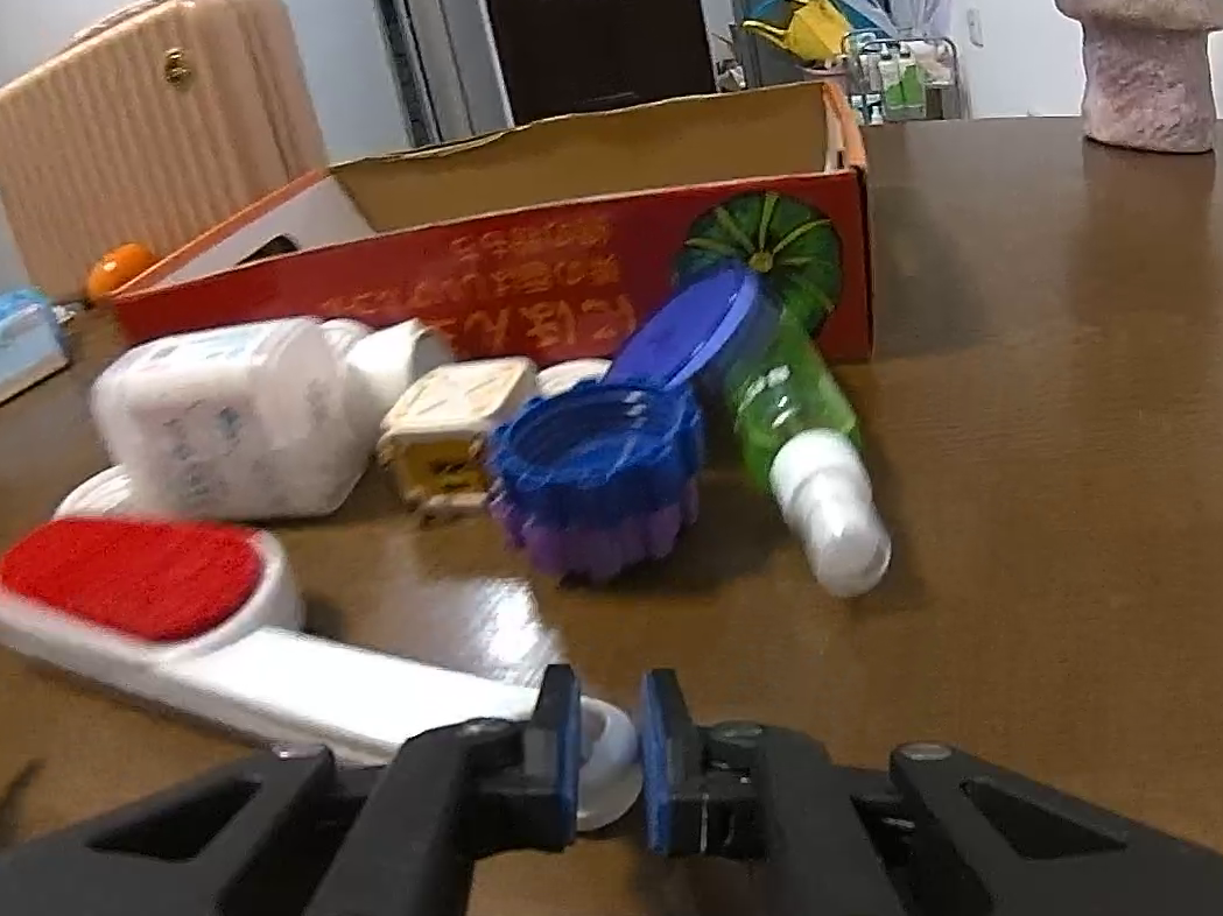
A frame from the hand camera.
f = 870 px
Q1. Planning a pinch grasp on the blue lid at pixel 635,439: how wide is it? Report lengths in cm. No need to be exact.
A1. 5 centimeters

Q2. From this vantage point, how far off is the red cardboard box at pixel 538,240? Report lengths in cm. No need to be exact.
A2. 29 centimeters

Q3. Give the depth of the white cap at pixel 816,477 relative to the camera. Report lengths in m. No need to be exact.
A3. 0.20 meters

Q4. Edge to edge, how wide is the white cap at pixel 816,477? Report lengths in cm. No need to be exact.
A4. 2 centimeters

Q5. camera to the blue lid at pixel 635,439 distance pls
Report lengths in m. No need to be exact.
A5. 0.22 meters

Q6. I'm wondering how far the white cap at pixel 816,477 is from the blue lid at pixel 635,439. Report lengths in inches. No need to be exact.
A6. 2 inches

